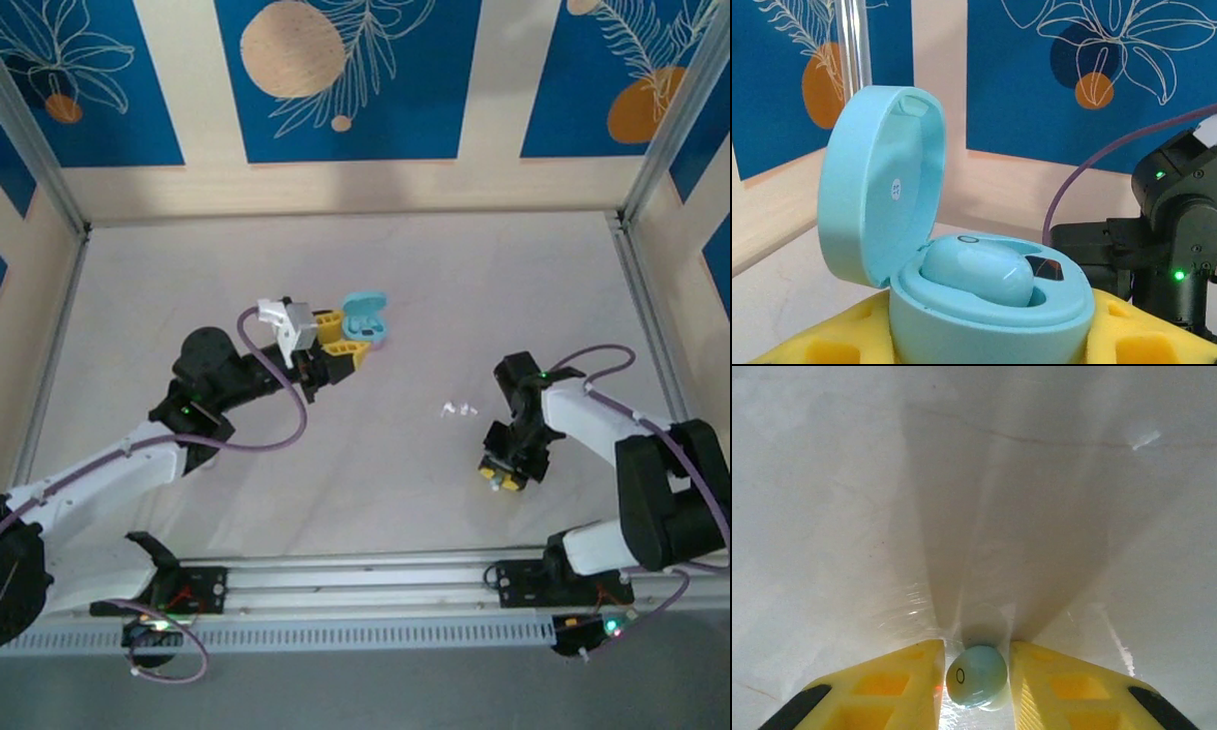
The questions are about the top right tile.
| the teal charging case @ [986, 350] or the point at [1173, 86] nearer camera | The teal charging case @ [986, 350] |
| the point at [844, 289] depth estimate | 59.7 cm |
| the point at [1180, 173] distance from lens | 27.1 cm |
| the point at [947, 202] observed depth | 85.0 cm |
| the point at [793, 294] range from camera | 58.8 cm |
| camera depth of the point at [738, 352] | 49.2 cm |
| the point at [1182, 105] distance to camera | 60.5 cm |
